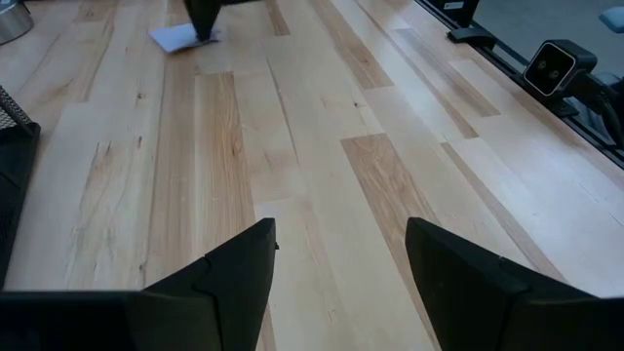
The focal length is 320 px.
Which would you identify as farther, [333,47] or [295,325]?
[333,47]

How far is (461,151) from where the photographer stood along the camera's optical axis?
0.293 m

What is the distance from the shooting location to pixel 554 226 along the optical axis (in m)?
0.239

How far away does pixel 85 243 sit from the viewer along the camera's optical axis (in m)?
0.222

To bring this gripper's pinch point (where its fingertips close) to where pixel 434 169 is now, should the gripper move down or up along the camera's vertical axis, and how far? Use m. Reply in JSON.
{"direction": "up", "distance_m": 0.027}

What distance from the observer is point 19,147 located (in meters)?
0.271

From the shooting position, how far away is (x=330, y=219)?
239 millimetres

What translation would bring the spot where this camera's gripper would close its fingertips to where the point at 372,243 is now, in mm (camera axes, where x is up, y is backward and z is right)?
(-27, -117, 32)

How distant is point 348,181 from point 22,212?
253mm

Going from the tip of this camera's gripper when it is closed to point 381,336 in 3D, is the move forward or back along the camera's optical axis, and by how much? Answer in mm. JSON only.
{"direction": "forward", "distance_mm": 76}

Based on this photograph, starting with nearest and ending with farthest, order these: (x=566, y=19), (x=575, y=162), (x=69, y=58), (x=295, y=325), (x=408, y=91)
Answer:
(x=295, y=325) → (x=575, y=162) → (x=408, y=91) → (x=69, y=58) → (x=566, y=19)

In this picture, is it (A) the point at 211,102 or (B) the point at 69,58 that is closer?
(A) the point at 211,102

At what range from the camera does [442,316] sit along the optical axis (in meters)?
0.082

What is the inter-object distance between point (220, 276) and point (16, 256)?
0.783 ft

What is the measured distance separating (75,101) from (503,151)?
1.433 ft

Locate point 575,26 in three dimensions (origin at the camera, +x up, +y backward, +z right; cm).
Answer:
(128.1, -263.4, 220.6)

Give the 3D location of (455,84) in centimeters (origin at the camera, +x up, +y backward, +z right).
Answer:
(11.1, -36.8, 16.6)

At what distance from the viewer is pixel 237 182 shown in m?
0.262

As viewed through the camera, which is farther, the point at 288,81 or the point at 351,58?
the point at 351,58

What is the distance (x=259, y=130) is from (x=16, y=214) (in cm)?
19.7

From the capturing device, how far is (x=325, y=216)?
24.1cm

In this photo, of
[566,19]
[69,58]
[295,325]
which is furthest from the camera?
[566,19]

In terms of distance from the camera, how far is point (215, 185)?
0.259 meters

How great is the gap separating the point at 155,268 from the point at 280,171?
0.390 ft

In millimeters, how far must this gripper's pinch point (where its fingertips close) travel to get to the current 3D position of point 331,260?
114

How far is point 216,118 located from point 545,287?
1.003 feet

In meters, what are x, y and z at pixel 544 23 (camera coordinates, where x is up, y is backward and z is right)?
(1.326, -2.672, 1.973)
